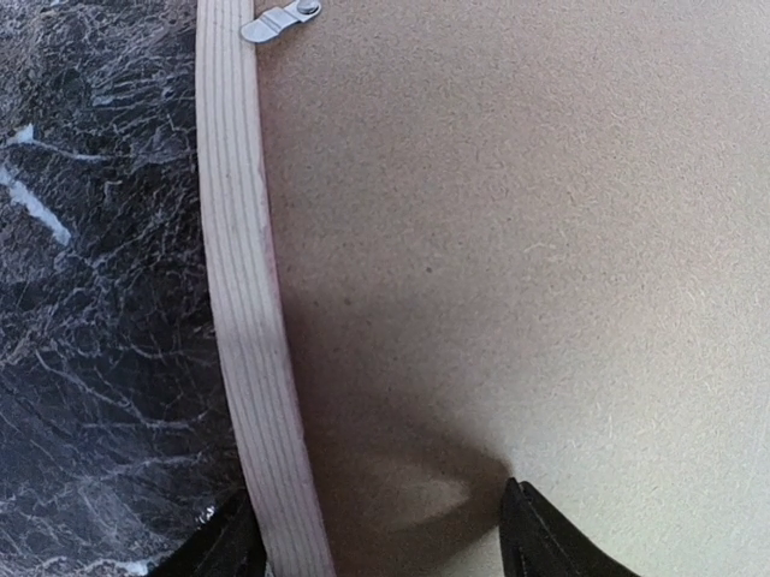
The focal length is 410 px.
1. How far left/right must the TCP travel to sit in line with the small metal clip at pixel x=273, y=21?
2.9 cm to the left
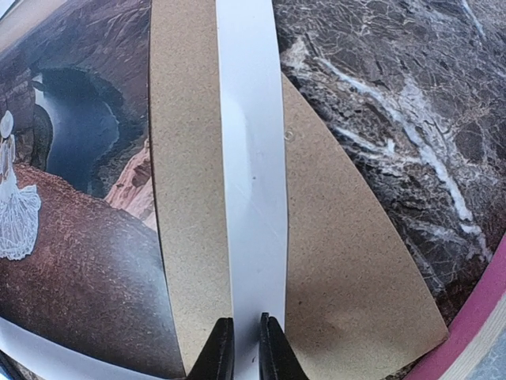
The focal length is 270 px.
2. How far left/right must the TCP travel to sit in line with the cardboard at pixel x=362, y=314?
4.7 cm to the right
